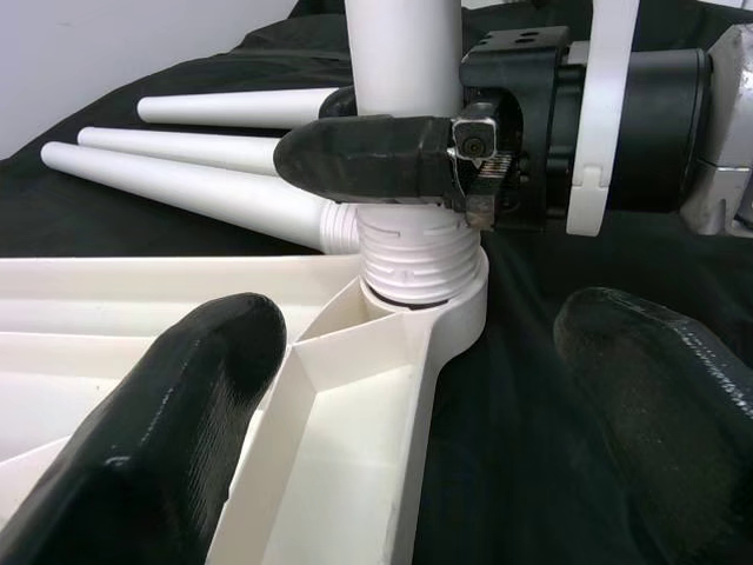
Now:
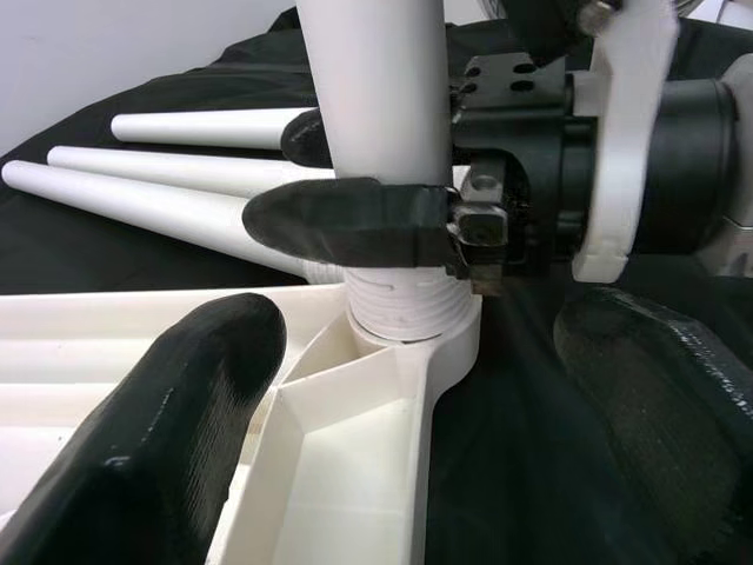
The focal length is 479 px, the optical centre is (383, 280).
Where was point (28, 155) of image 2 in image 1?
[63, 137]
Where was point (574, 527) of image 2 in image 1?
[567, 479]
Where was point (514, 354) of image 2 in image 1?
[517, 323]
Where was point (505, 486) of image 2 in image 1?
[503, 442]
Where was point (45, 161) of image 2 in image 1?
[76, 142]
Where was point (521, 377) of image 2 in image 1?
[523, 343]
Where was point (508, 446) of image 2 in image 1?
[508, 406]
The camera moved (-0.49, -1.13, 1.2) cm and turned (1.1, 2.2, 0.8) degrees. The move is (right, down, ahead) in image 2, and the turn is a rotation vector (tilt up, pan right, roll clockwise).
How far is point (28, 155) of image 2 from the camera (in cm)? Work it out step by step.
In image 1: (63, 137)
Lens distortion: small
Without the rotation = (63, 137) rotated by (-1.1, -2.2, -0.8) degrees = (36, 148)
Parallax in x = 36 - 28 = 8 px, too small to triangulate
Depth ≈ 50.3 cm
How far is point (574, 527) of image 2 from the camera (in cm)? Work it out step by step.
In image 1: (567, 479)
Lens distortion: small
Without the rotation = (567, 479) rotated by (-1.1, -2.2, -0.8) degrees = (550, 485)
Parallax in y = 485 - 527 = -42 px
Pixels from centre = 485 - 280 = 205 px
Depth = (focal length × move down - pixels from centre × move ahead) / parallax = (479 × (-1.13) - 205 × 1.2) / (-42) = (-541.27 - 246) / (-42) = -787.27 / (-42) = 18.7 cm
